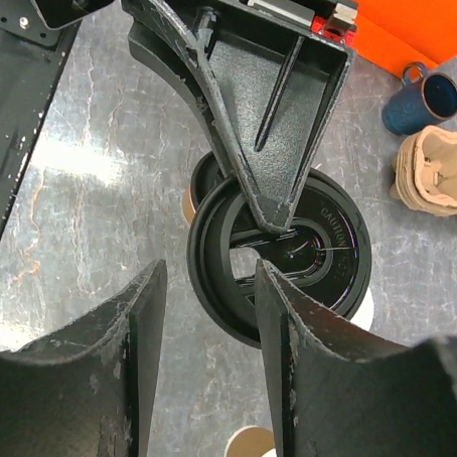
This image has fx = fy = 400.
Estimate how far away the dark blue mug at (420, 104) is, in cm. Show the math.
Actual span: about 7.2 cm
Opposite edges: (398, 92), (447, 119)
Span in pixels = sqrt((447 - 398)^2 + (119 - 92)^2) = 56 px
Distance = focal length * actual span / span in pixels = 400 * 7.2 / 56 = 51.4 cm
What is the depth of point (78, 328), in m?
0.088
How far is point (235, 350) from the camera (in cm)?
45.1
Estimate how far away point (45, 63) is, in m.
0.425
